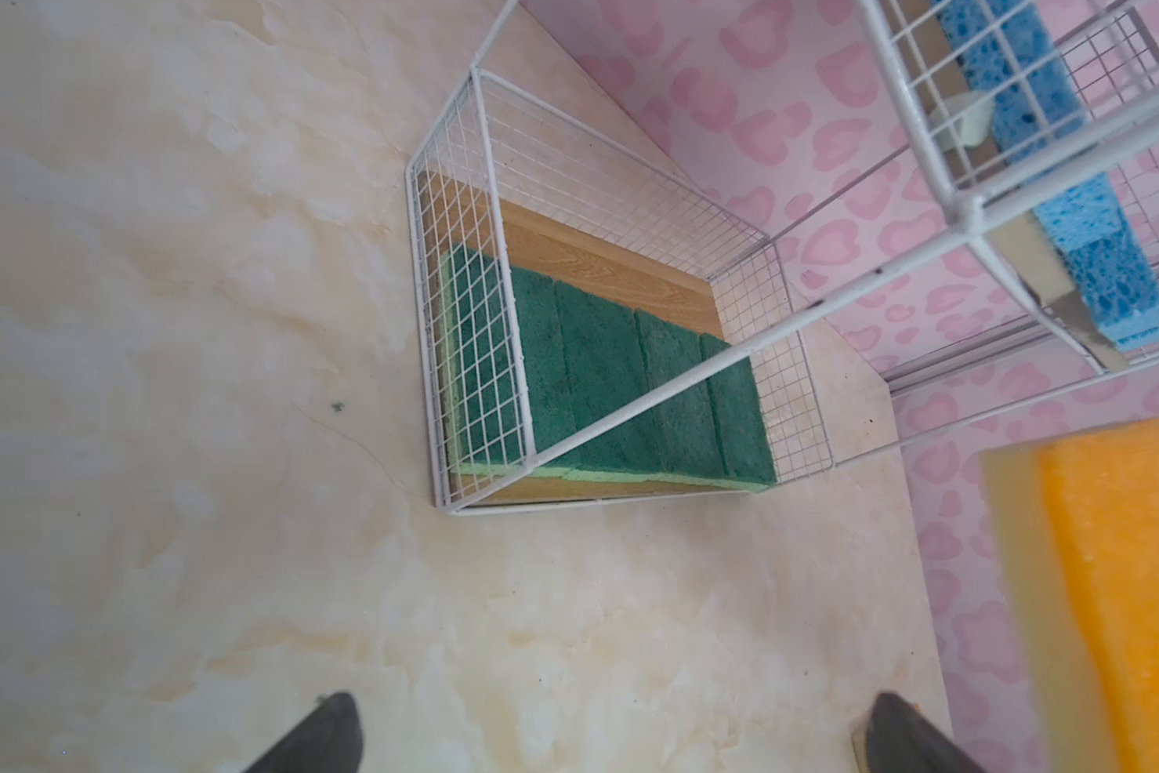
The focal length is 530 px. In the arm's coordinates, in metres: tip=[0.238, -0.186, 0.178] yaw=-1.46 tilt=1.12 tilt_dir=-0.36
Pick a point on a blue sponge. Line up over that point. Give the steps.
Blue sponge: pixel (1084, 222)
Where the gripper would land: (299, 717)
Error right in the picture ≈ 0.093 m
Error up in the picture ≈ 0.110 m
Picture right, in the arm's axes = (cos(yaw), sin(yaw)) = (cos(-1.46), sin(-1.46)) = (0.111, -0.994)
Picture up, in the arm's axes = (-sin(yaw), cos(yaw)) = (0.994, 0.111)
Move = error right × picture right + error up × picture up = 0.093 × (0.111, -0.994) + 0.110 × (0.994, 0.111) = (0.120, -0.080) m
Goal = tip + move = (0.238, -0.186) + (0.120, -0.080) = (0.358, -0.266) m
Distance to move = √(0.120² + (-0.080)²) = 0.144 m
Lined up to begin with (within 0.02 m)? 0.144 ≥ 0.02, so no
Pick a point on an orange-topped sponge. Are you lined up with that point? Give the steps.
Orange-topped sponge: pixel (1110, 487)
Where the gripper would land: (299, 717)
Error right in the picture ≈ 0.123 m
Error up in the picture ≈ 0.052 m
Picture right, in the arm's axes = (cos(yaw), sin(yaw)) = (cos(-1.46), sin(-1.46)) = (0.111, -0.994)
Picture up, in the arm's axes = (-sin(yaw), cos(yaw)) = (0.994, 0.111)
Move = error right × picture right + error up × picture up = 0.123 × (0.111, -0.994) + 0.052 × (0.994, 0.111) = (0.065, -0.116) m
Goal = tip + move = (0.238, -0.186) + (0.065, -0.116) = (0.303, -0.302) m
Distance to move = √(0.065² + (-0.116)²) = 0.133 m
Lined up (within 0.02 m)? 0.133 ≥ 0.02, so no
